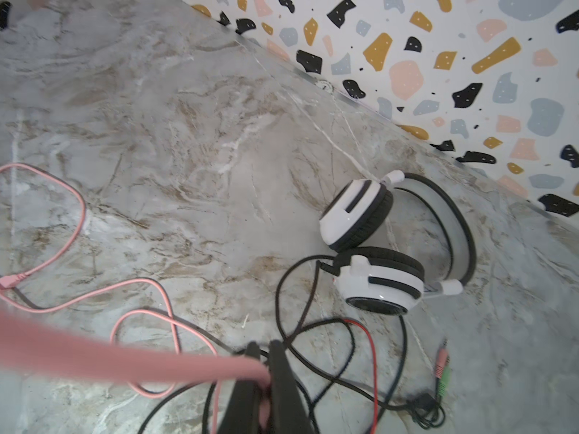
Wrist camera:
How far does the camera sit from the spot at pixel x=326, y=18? 16.2 in.
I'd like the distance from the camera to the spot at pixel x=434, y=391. 13.0 in.
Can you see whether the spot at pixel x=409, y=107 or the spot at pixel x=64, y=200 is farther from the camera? The spot at pixel x=409, y=107.
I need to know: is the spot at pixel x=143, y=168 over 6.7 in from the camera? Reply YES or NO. YES.
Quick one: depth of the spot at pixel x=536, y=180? 18.1 in.
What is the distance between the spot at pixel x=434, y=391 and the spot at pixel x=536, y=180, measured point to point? 14.8 in.
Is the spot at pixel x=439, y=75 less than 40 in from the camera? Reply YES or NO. YES.
